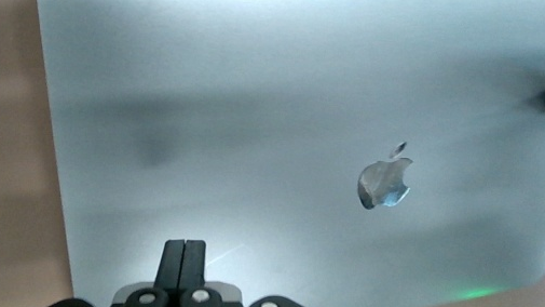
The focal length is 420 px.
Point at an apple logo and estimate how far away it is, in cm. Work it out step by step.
Location: (386, 181)
Edge pixels: (360, 199), (408, 167)
Size in pixels = √((408 − 360)² + (199 − 167)²) = 58 px
True size ≈ 3.2 cm
Depth = focal length × true size ÷ size in pixels = 420 × 3.2 ÷ 58 = 23.2 cm
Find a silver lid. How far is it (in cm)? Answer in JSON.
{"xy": [295, 123], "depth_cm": 20.1}
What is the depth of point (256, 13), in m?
0.179
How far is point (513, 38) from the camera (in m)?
0.220
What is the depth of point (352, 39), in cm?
19.5
